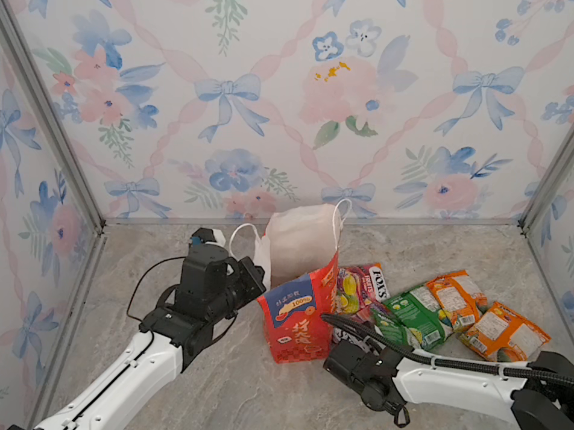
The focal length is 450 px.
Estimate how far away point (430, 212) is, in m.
1.258
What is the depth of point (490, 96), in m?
0.990
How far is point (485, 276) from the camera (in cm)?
111.8
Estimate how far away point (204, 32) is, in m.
0.890
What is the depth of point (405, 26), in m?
0.885
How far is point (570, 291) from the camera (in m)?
1.094
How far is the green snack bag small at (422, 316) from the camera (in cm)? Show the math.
Edges: (402, 290), (442, 341)
Real size ≈ 14.2 cm
Size in the image = sqrt((442 - 402)^2 + (341 - 290)^2) = 65 px
Distance = focal length * real size / size in the image = 450 * 14.2 / 65 = 98.3 cm
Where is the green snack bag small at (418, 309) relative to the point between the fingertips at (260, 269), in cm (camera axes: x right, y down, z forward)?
34.7, 9.1, 19.2
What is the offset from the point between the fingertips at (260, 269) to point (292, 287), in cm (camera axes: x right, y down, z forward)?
5.8, 3.1, -4.4
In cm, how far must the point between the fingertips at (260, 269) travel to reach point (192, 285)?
22.9
